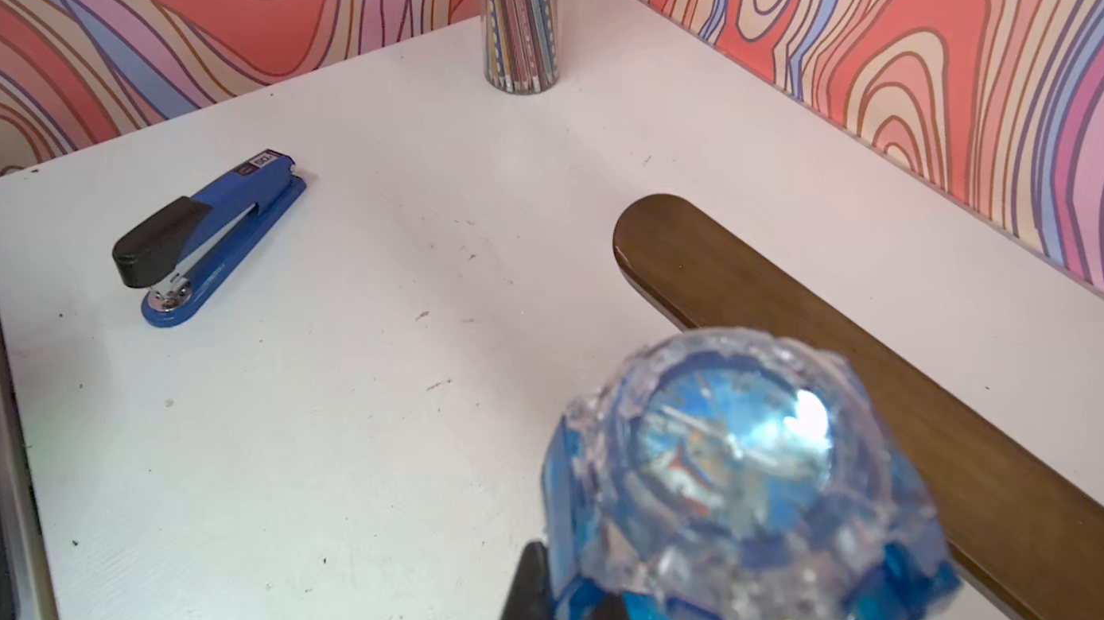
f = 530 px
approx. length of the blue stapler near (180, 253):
14.1cm
